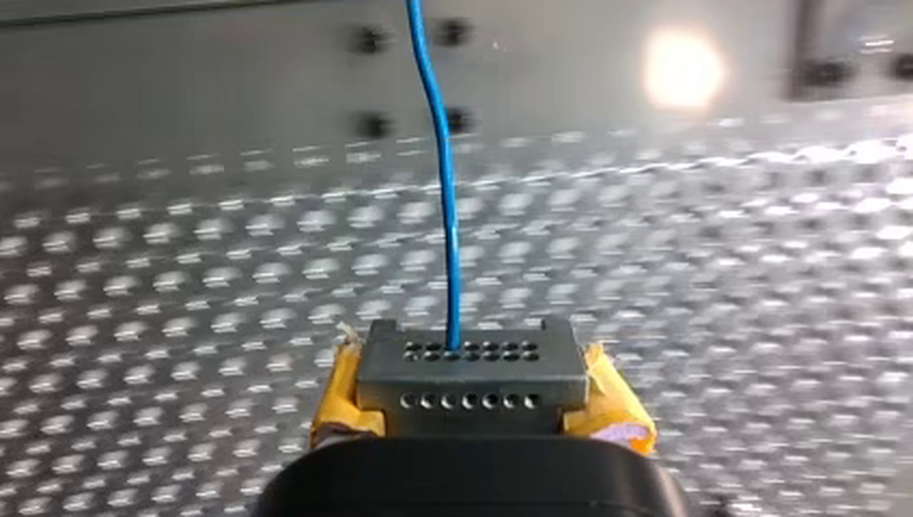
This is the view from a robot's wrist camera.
<question>Tell me the width of the bright glare in the real world. Give it in centimetres.</question>
<answer>Approximately 2.9 cm</answer>
